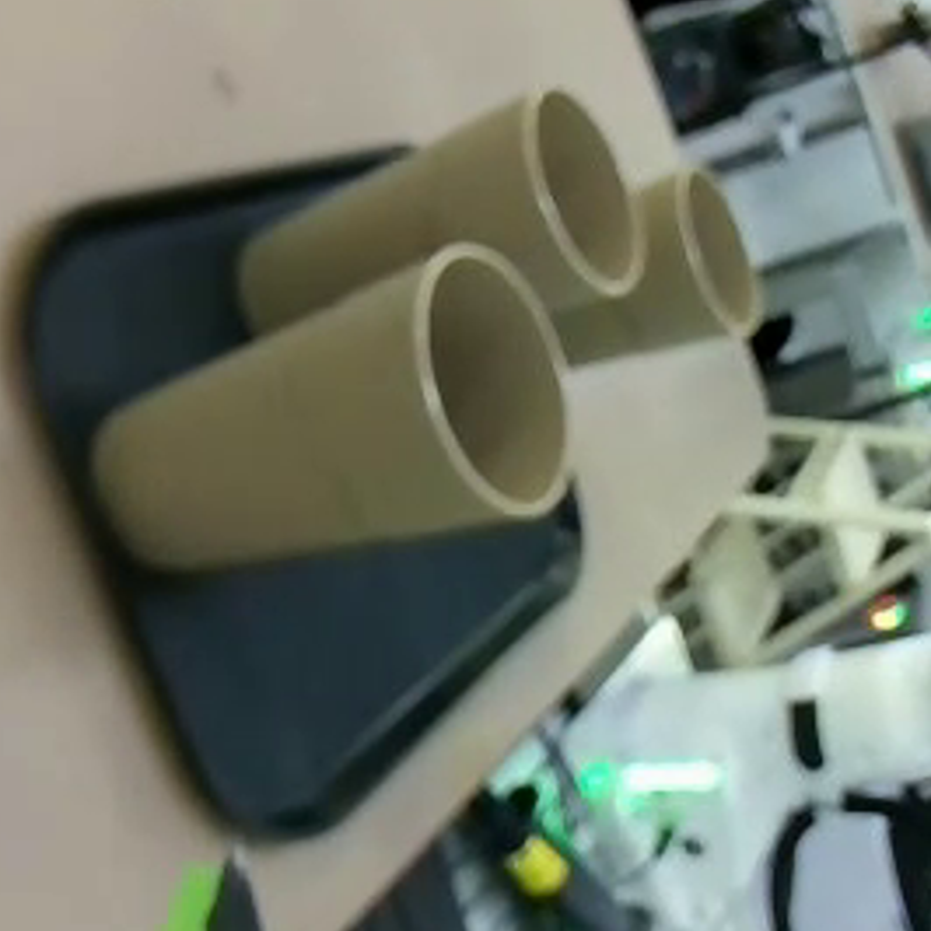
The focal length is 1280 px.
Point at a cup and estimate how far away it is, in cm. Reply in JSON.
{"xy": [400, 414], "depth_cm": 36.7}
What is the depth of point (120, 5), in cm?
53.0
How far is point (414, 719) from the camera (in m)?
0.570
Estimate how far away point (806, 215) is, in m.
3.200
